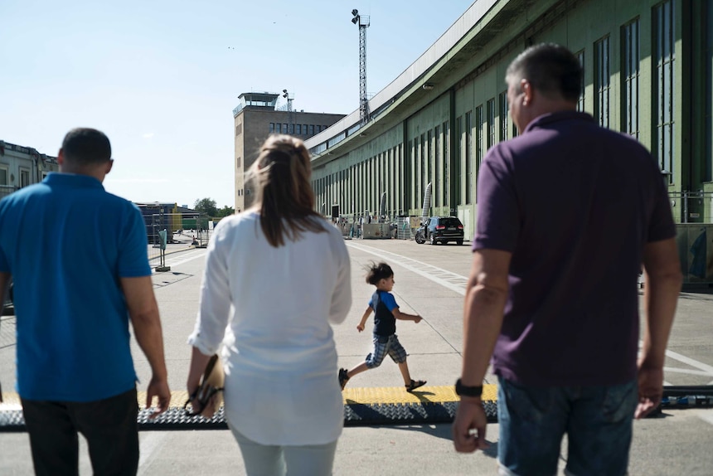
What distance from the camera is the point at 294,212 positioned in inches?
91.0

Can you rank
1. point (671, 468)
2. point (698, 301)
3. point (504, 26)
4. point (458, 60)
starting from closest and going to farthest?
point (671, 468), point (698, 301), point (504, 26), point (458, 60)

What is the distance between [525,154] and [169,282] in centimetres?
1502

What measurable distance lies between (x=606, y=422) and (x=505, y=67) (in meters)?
37.5

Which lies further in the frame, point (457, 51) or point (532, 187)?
point (457, 51)

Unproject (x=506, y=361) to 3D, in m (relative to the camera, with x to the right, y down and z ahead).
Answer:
(0.48, 0.39, 2.09)

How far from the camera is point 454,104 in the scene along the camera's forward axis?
46.9 m

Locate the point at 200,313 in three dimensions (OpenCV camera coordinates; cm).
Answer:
(-56, 27, 236)

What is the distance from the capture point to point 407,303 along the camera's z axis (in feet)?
39.0

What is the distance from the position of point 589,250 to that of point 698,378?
513cm

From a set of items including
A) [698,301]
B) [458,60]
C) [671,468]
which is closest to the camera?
[671,468]

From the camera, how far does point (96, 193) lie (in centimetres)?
254

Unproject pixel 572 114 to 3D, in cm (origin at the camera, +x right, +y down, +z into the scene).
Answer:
(71, -41, 215)

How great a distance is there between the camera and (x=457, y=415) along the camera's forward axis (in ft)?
7.16

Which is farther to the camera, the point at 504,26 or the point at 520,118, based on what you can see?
the point at 504,26

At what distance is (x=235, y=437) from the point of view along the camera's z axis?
7.81 ft

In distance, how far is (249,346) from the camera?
228cm

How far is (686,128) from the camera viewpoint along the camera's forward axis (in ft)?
70.2

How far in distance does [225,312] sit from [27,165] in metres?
16.1

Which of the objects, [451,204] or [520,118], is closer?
[520,118]

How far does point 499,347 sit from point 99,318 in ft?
4.90

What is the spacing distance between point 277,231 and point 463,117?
4436 cm

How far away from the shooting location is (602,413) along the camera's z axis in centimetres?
205
